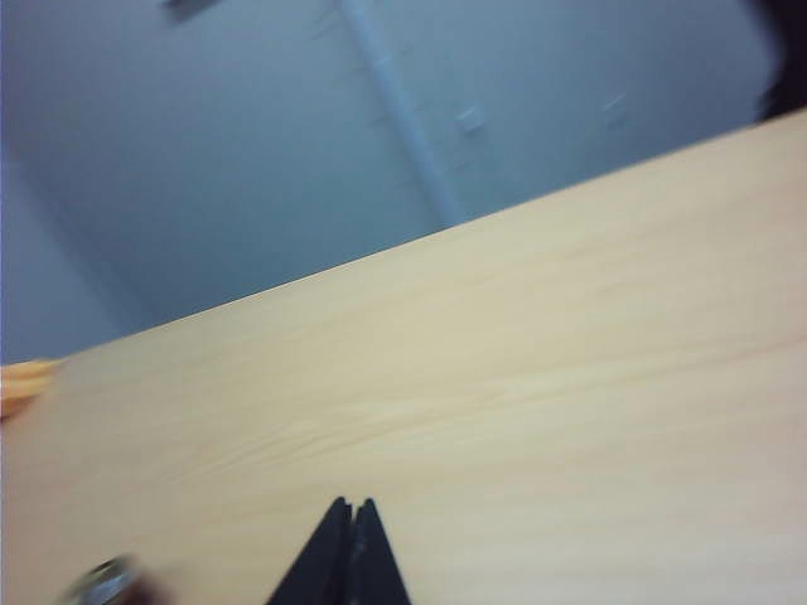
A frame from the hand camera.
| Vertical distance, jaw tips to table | 6.8 inches. |
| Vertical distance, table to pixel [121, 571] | 1.4 inches. |
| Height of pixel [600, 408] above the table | 0.0 inches. |
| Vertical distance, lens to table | 9.3 inches. |
